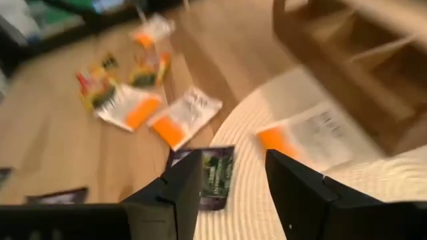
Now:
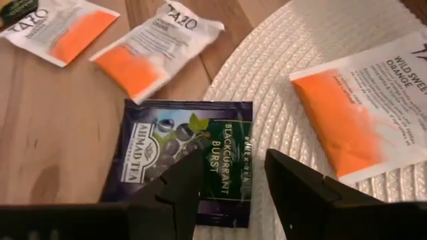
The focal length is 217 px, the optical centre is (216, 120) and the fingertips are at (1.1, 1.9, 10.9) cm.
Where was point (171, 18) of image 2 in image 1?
[193, 100]
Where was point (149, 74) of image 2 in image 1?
[181, 133]
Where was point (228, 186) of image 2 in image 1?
[217, 190]
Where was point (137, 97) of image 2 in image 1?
[175, 147]
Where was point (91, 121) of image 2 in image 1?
[149, 161]
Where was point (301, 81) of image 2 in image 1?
[262, 132]
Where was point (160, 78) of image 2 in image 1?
[187, 135]
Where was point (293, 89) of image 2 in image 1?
[258, 137]
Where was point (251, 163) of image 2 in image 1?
[230, 178]
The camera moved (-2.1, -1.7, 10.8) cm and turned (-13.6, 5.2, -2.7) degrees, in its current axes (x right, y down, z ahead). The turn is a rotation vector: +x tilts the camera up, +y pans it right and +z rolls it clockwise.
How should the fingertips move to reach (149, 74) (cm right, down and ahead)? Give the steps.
In image 1: (181, 133)
Lens distortion: small, but there's too little parallax to triangulate reliably
Depth by eye ≈ 14.4 cm
Right of the camera = (x − centre x) × depth / focal length = (149 − 216) × 14.4 / 217 = -4.4 cm
Down from the camera = (y − centre y) × depth / focal length = (74 − 120) × 14.4 / 217 = -3.1 cm
From the fingertips = (right, down, depth) − fingertips = (-4.4, -3.1, 14.4) − (1.1, 1.9, 10.9) = (-5.5, -5.0, 3.5) cm
Would the fingertips close on that exact spot? no
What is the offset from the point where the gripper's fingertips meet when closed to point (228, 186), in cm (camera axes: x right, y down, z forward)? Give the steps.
In image 1: (217, 190)
Lens distortion: small
With the camera's turn undone = (217, 190) rotated by (13.6, -5.2, 2.7) degrees = (196, 136)
Disparity in y = 136 − 186 = -50 px
Pixels from centre = 136 − 120 = 16 px
Depth = (focal length × move down − pixels from centre × move ahead) / disparity = (217 × (-1.7) − 16 × 10.8) / (-50) = (-368.9 − 172.8) / (-50) = -541.7 / (-50) = 10.8 cm
Right of the camera = (x − centre x) × depth / focal length = (228 − 216) × 10.8 / 217 = 0.6 cm
Down from the camera = (y − centre y) × depth / focal length = (186 − 120) × 10.8 / 217 = 3.3 cm
From the fingertips = (right, down, depth) − fingertips = (0.6, 3.3, 10.8) − (1.1, 1.9, 10.9) = (-0.5, 1.4, -0.1) cm
Would the fingertips close on that exact spot? maybe
